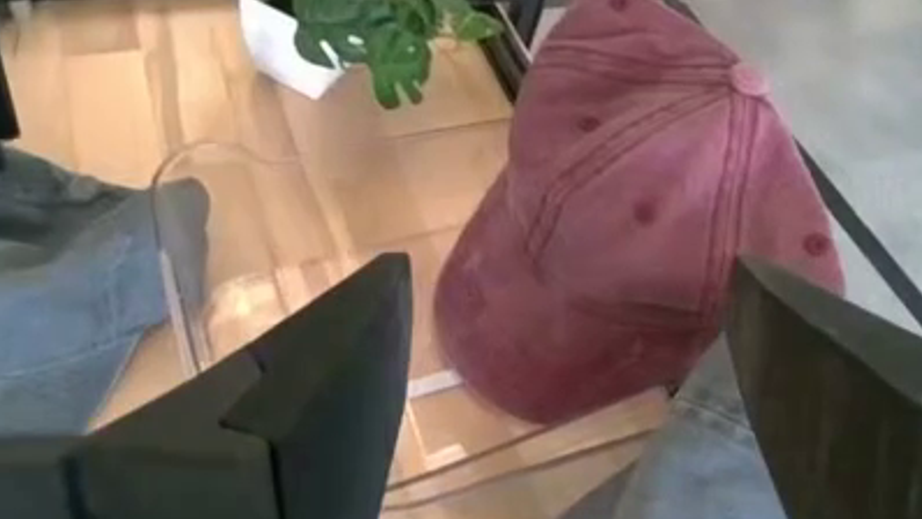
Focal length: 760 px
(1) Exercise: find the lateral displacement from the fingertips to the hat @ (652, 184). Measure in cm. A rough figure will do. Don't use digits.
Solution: right five centimetres
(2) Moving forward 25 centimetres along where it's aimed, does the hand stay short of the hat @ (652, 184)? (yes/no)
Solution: no
